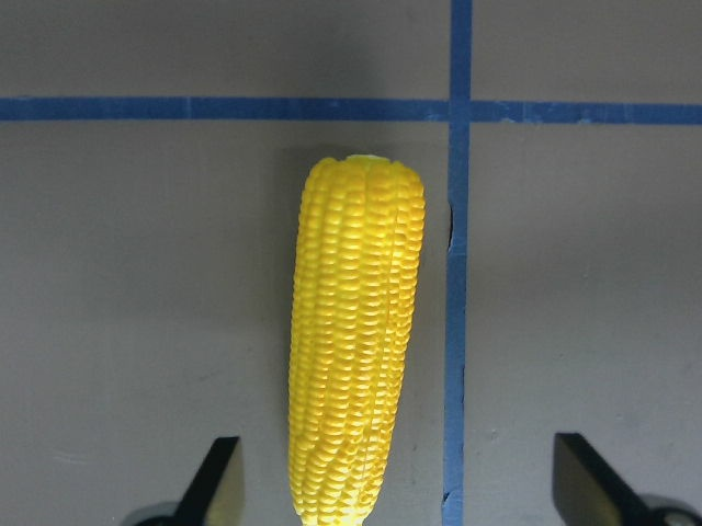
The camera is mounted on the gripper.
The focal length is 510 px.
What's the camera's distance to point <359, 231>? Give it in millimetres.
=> I'd say 189 mm.
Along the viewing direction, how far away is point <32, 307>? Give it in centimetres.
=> I'd say 22.6 cm.
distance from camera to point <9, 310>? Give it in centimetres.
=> 22.6 cm.
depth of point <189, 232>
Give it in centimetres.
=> Somewhere near 22.8 cm.
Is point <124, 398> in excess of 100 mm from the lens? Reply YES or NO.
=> YES.
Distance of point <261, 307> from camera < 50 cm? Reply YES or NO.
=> YES.
